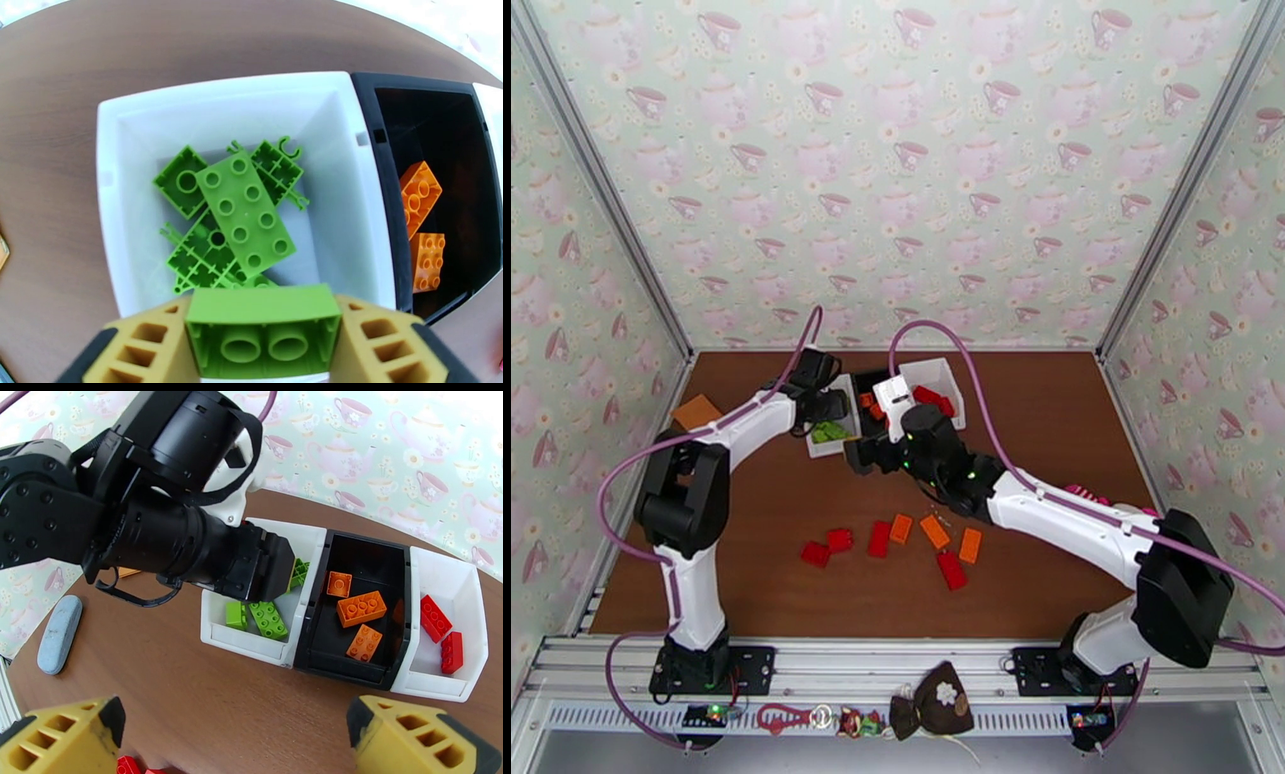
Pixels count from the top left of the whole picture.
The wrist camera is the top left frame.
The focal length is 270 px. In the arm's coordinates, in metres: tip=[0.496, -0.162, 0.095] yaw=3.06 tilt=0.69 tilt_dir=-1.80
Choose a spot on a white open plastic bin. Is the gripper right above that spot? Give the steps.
White open plastic bin: pixel (108, 208)
Going straight down, the gripper lands at: (262, 313)
Error right in the picture: about -0.059 m
Error up in the picture: about 0.037 m
Picture right, in the arm's axes = (cos(yaw), sin(yaw)) = (cos(3.06), sin(3.06)) = (-0.997, 0.082)
Picture up, in the arm's axes = (-sin(yaw), cos(yaw)) = (-0.082, -0.997)
Move = error right * picture right + error up * picture up = -0.059 * (-0.997, 0.082) + 0.037 * (-0.082, -0.997) = (0.056, -0.042) m
New position = tip + move = (0.496, -0.162) + (0.056, -0.042) = (0.552, -0.204) m
Length of the move = sqrt(0.056^2 + (-0.042)^2) = 0.070 m
Lined up (within 0.02 m)? 0.070 >= 0.02, so no
